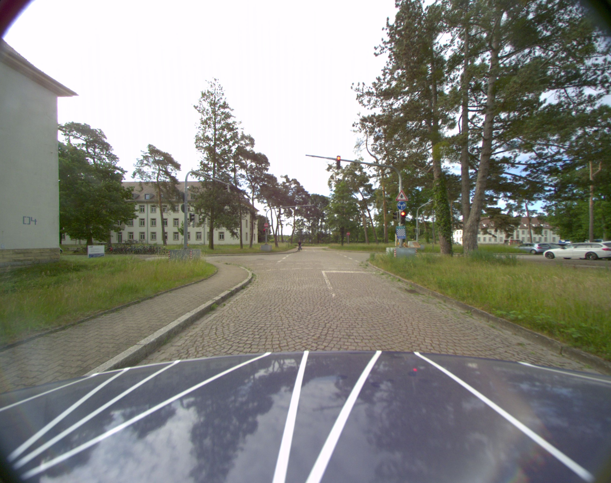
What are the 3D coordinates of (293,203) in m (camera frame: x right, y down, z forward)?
(-2.18, -6.80, 36.38)

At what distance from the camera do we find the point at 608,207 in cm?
5332

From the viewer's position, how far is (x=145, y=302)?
208 inches

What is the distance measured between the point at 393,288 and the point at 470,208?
33.1 ft

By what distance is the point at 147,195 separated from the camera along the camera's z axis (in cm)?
5672

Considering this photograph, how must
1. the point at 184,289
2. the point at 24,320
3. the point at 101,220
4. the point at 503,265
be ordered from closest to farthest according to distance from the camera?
1. the point at 24,320
2. the point at 184,289
3. the point at 503,265
4. the point at 101,220

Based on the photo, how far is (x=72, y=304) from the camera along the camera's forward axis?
14.1 ft

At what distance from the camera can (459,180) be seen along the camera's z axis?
17688 millimetres

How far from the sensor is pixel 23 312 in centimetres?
389

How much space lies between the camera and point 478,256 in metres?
10.7

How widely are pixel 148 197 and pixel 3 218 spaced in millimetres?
52210

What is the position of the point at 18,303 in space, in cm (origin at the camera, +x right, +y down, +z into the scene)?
(-658, 137, 490)

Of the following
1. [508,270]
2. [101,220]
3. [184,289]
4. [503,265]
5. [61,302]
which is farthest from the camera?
[101,220]

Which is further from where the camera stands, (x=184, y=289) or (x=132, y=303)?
(x=184, y=289)

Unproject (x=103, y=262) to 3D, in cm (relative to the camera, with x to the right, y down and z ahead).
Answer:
(-1455, 132, 1534)

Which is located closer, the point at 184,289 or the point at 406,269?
the point at 184,289

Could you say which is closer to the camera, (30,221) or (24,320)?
(24,320)

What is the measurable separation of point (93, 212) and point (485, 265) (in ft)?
127

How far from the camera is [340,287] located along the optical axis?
777 cm

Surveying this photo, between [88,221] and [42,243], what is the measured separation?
15.6m

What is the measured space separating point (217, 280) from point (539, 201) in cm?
2009

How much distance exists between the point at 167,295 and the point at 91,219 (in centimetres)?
3148

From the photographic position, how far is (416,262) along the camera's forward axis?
10649mm
